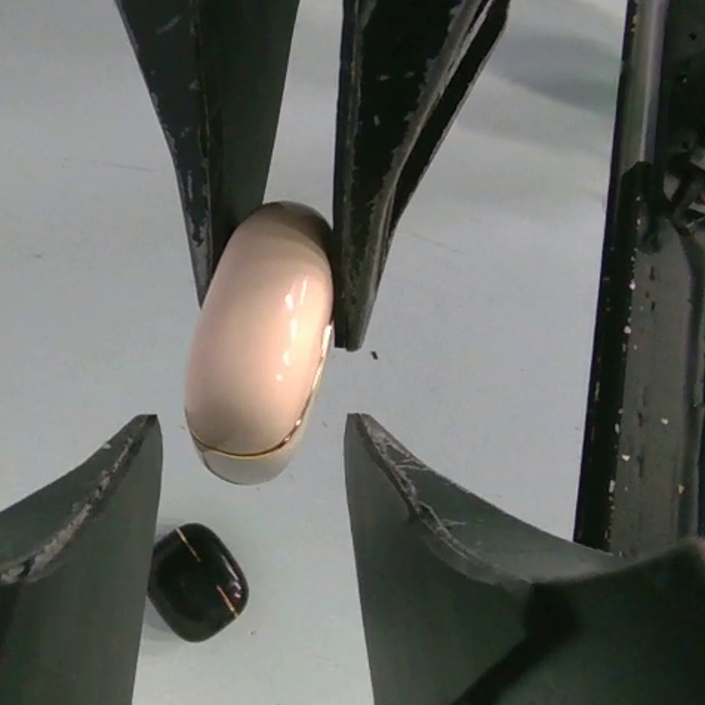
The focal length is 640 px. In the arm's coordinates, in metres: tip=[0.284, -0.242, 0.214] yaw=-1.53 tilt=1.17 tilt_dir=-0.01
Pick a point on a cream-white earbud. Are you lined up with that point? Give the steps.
Cream-white earbud: pixel (262, 326)
Spot straight below the gripper: (254, 431)
Error right in the image: about -0.004 m
Error up in the image: about 0.009 m
Image right, in the arm's axes = (cos(yaw), sin(yaw)) = (cos(-1.53), sin(-1.53)) = (0.041, -0.999)
Image up, in the arm's axes = (-sin(yaw), cos(yaw)) = (0.999, 0.041)
Move = error right * image right + error up * image up = -0.004 * (0.041, -0.999) + 0.009 * (0.999, 0.041) = (0.009, 0.004) m
Target = tip + move = (0.284, -0.242) + (0.009, 0.004) = (0.293, -0.238) m
Distance to move = sqrt(0.009^2 + 0.004^2) = 0.010 m
Lined up (within 0.02 m)? 0.010 < 0.02, so yes
